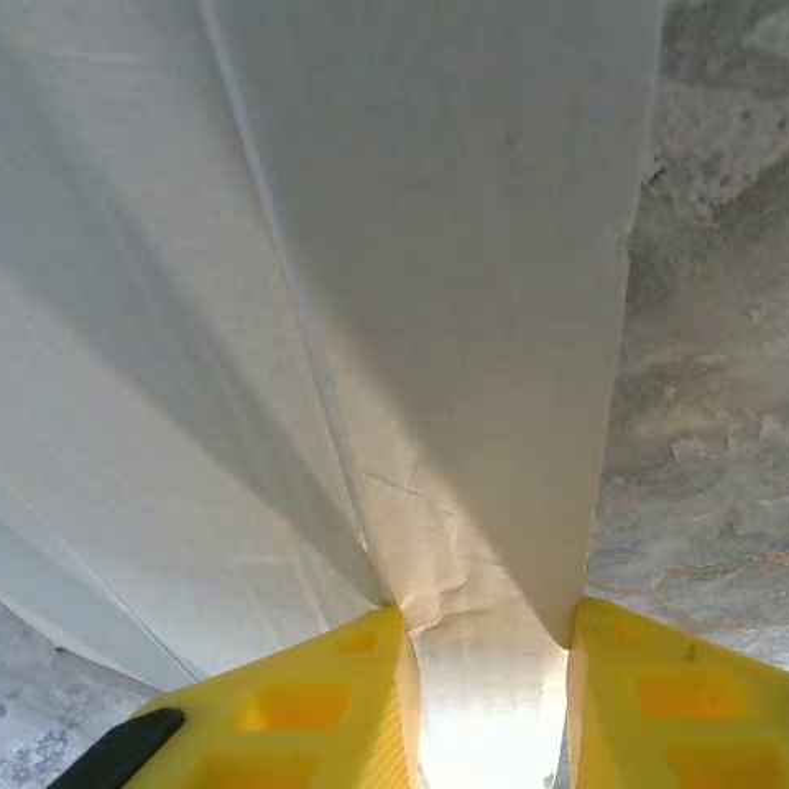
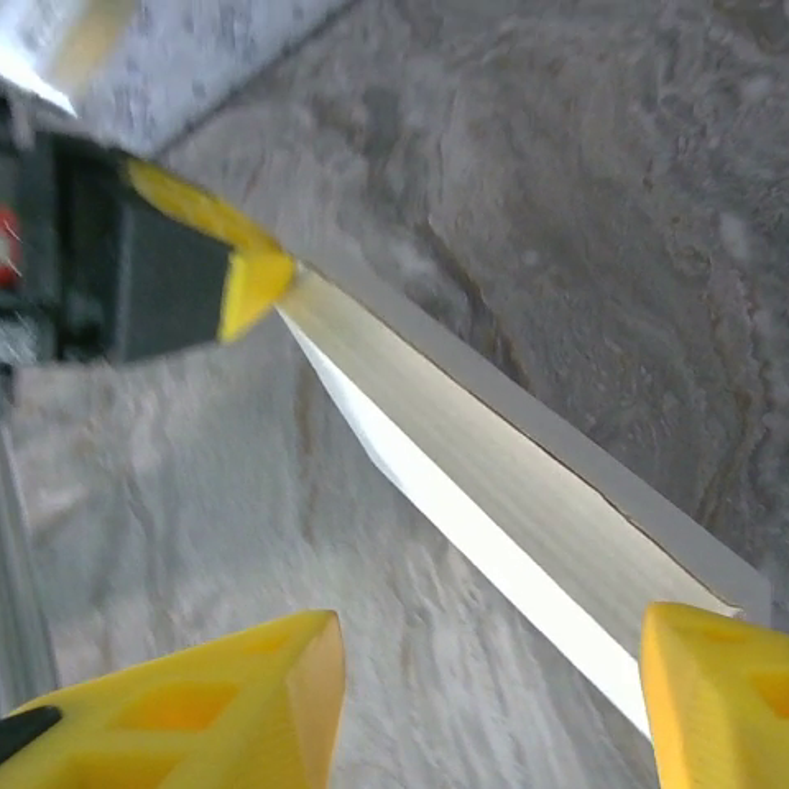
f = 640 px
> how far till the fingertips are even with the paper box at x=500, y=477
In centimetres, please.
8.5 centimetres
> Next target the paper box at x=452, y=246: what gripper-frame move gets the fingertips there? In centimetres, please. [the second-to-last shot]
0.5 centimetres to the left; 5.5 centimetres up; 0.8 centimetres forward
